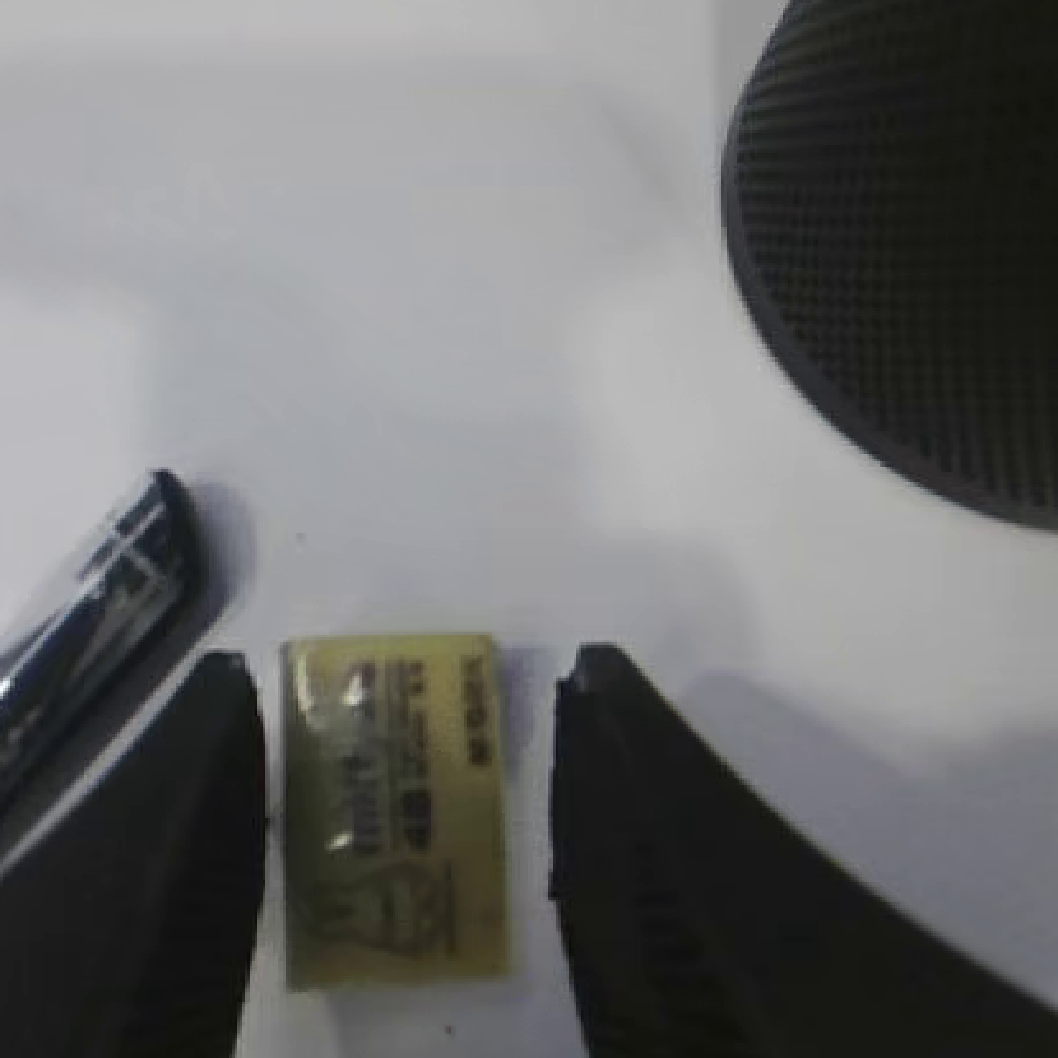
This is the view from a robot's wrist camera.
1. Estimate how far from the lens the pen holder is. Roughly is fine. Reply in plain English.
I'd say 4 in.
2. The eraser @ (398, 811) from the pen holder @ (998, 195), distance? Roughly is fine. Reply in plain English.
The distance is about 3 in.
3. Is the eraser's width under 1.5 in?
Yes
